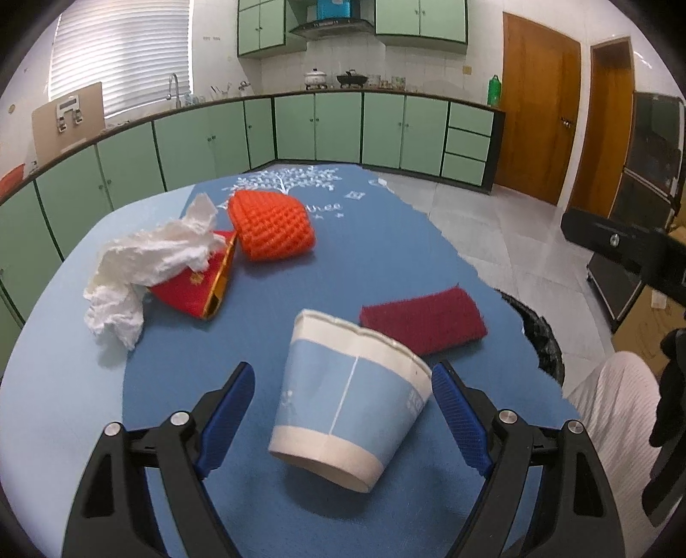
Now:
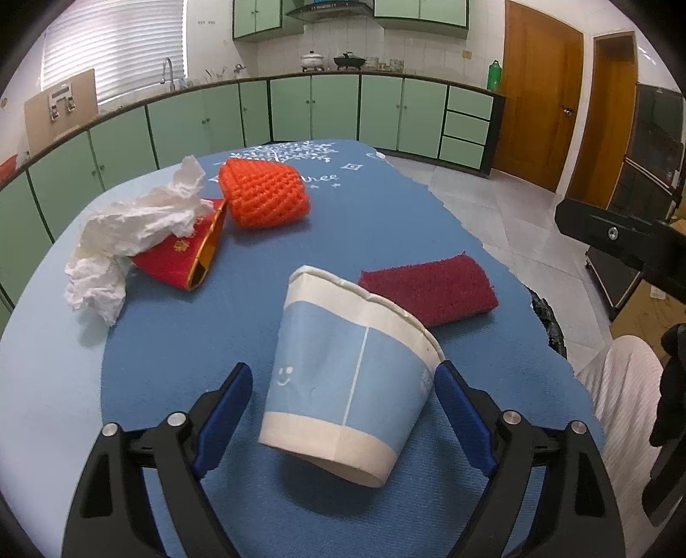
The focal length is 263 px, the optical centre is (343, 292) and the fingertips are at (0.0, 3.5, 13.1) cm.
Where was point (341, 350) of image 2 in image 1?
[333, 377]
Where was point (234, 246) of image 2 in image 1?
[245, 277]
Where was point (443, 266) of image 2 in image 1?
[437, 299]
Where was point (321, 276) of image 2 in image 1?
[318, 317]
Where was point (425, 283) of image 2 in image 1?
[419, 315]
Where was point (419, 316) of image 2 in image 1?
[411, 345]
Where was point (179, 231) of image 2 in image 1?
[195, 266]
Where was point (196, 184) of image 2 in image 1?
[209, 221]
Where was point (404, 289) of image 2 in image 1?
[399, 321]
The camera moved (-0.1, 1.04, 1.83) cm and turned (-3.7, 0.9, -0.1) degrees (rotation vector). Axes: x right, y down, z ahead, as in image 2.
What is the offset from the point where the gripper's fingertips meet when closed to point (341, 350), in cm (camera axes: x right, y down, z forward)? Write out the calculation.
In image 1: (333, 377)
Lens distortion: too large to triangulate
Depth by eye ≈ 9.4 cm
Right of the camera = (x − centre x) × depth ÷ focal length = (341 − 343) × 9.4 ÷ 263 = -0.1 cm
Down from the camera = (y − centre y) × depth ÷ focal length = (350 − 292) × 9.4 ÷ 263 = 2.1 cm
From the fingertips = (right, down, depth) − fingertips = (-0.1, 2.1, 9.4) − (0.0, 3.5, 13.1) = (-0.1, -1.4, -3.7) cm
Is that point where the fingertips would close? no
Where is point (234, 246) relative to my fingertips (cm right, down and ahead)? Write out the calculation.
In image 1: (245, 277)
Lens distortion: too large to triangulate
Depth by eye ≈ 19.6 cm
Right of the camera ≈ -8.8 cm
Down from the camera ≈ -3.7 cm
From the fingertips = (right, down, depth) − fingertips = (-8.8, -3.7, 19.6) − (0.0, 3.5, 13.1) = (-8.8, -7.2, 6.5) cm
Is that point where the fingertips would close? no
